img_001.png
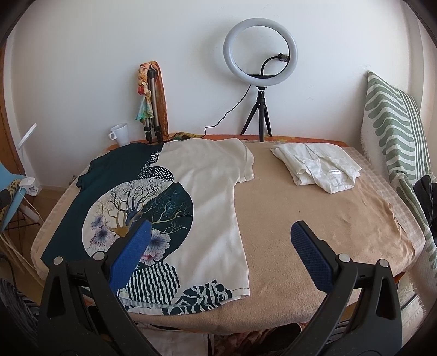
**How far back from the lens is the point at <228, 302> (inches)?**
7in

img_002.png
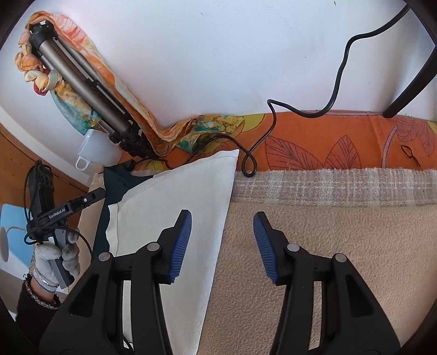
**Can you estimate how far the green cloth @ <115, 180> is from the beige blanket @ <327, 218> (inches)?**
12in

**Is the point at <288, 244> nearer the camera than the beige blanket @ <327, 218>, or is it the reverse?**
The point at <288, 244>

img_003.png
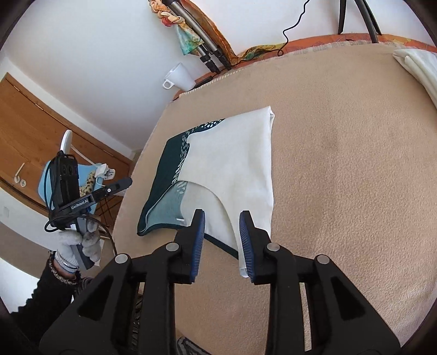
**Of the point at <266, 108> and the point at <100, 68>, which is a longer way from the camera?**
The point at <100, 68>

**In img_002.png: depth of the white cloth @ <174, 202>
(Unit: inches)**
7in

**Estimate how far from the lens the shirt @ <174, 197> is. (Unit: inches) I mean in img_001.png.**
14in

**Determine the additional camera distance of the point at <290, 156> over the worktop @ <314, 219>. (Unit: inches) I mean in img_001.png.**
5in

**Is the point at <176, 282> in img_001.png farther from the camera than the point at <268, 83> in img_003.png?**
No

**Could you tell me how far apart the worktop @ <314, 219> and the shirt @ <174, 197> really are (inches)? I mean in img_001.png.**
12in

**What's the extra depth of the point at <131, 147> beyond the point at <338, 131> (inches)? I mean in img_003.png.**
57in

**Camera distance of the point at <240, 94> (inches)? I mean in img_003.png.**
12in

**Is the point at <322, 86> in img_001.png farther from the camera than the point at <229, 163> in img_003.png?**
Yes

